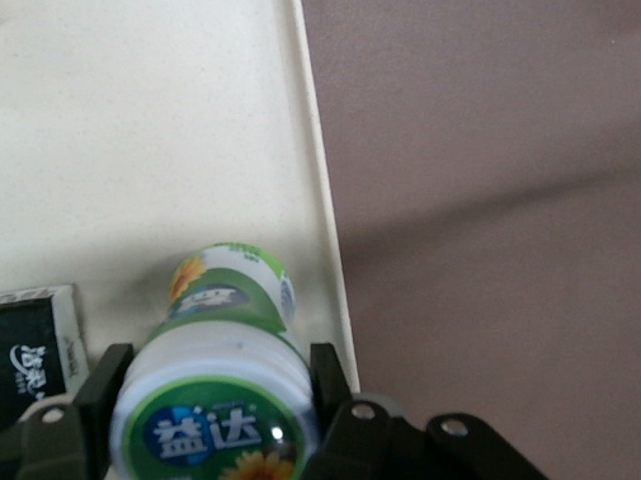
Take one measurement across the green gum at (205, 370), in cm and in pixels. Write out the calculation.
Physical size ~ 4.7 cm
Edges: (127, 370), (307, 370)
Size in the image = 307 - 127 = 180 px
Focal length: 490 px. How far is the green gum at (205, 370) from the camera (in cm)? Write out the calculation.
Depth = focal length * physical size / size in the image = 490 * 4.7 / 180 = 12.8 cm
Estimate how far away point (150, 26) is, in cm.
19.9
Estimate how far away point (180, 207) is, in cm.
20.4
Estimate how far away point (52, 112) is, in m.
0.201
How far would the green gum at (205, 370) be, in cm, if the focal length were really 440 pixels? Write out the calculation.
Depth = focal length * physical size / size in the image = 440 * 4.7 / 180 = 11.5 cm
